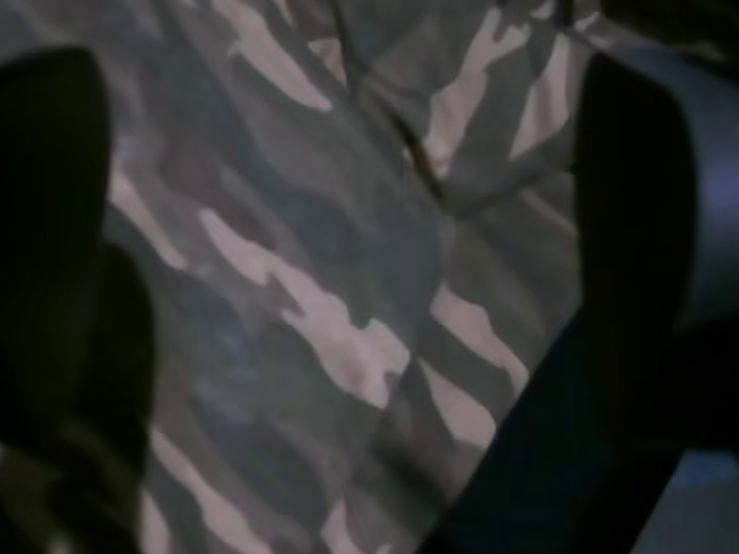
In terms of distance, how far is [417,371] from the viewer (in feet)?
0.79

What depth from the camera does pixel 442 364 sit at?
247 mm

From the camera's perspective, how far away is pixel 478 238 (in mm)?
266

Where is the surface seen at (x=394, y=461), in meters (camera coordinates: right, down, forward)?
(0.006, 0.044, 0.230)

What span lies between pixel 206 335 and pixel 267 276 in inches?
0.87

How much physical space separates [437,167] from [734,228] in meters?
0.20

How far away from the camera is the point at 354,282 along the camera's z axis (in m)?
0.24

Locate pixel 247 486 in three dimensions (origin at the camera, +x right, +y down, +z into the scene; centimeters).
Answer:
(-2.7, 4.5, 20.8)

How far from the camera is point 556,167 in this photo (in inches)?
11.40

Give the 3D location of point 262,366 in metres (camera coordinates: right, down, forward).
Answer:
(-0.025, 0.020, 0.217)

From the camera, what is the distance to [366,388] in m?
0.23

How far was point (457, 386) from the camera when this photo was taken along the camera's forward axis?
24.7cm

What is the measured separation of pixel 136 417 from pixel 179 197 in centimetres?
5.1

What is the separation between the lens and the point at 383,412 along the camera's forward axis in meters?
0.23

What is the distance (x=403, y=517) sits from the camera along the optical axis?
0.23m

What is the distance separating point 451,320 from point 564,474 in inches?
2.48
